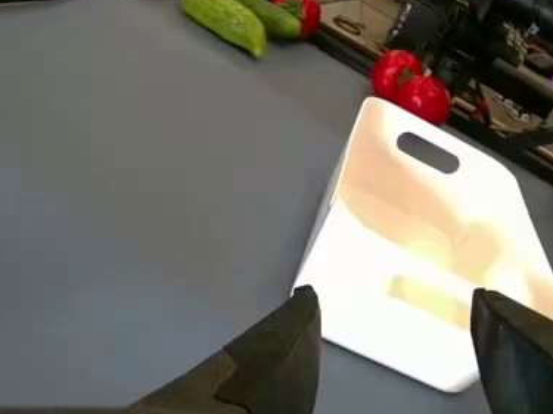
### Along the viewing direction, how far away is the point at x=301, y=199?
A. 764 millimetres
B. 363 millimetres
B. 363 millimetres

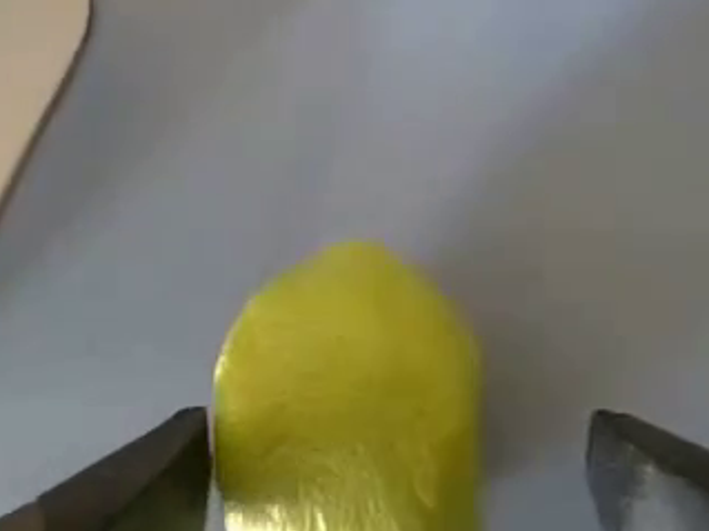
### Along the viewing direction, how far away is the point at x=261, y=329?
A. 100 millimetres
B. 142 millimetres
A. 100 millimetres

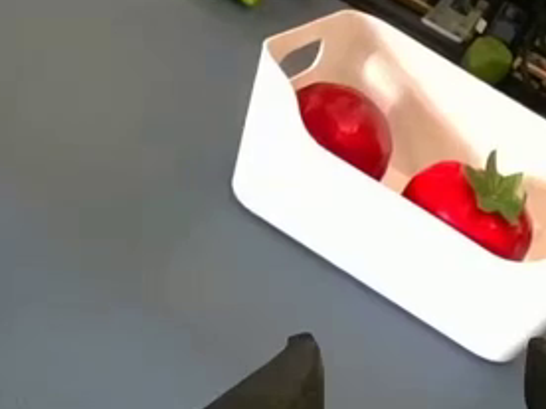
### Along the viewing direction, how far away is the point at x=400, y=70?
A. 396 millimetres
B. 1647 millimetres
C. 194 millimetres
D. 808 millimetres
A. 396 millimetres

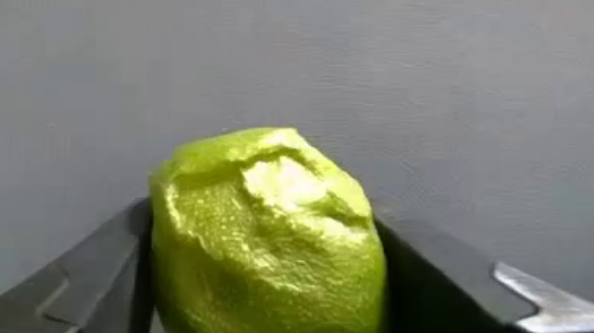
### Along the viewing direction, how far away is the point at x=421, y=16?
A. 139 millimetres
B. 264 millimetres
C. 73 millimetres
A. 139 millimetres

